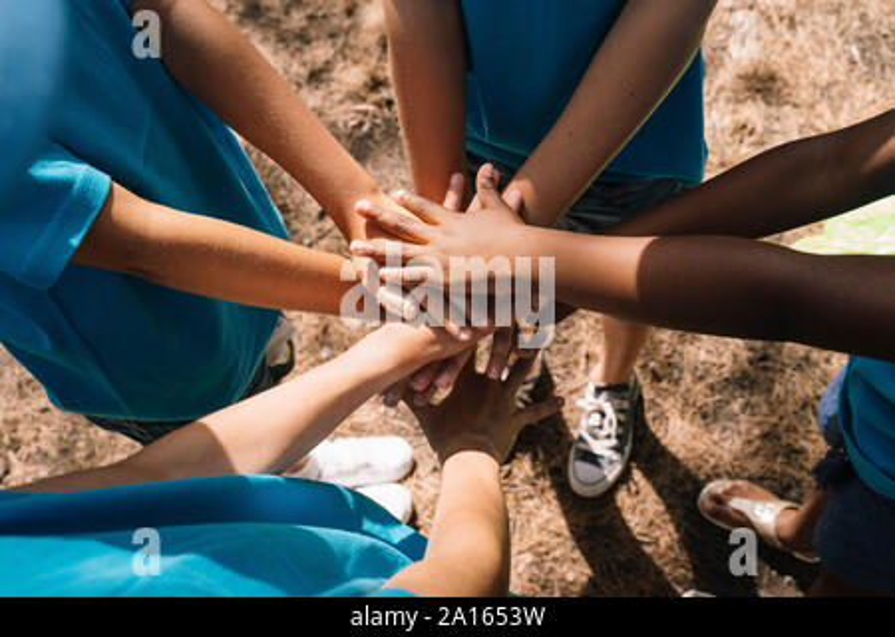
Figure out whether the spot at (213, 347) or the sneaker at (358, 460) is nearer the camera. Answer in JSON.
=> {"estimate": "spot at (213, 347)"}
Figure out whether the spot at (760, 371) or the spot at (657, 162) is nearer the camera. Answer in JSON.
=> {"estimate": "spot at (657, 162)"}
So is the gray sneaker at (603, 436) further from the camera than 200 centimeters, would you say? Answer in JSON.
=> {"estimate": false}
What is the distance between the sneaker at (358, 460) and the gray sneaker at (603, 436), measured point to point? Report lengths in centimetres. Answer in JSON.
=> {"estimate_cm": 38}
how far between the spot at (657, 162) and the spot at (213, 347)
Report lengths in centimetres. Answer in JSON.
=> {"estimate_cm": 56}
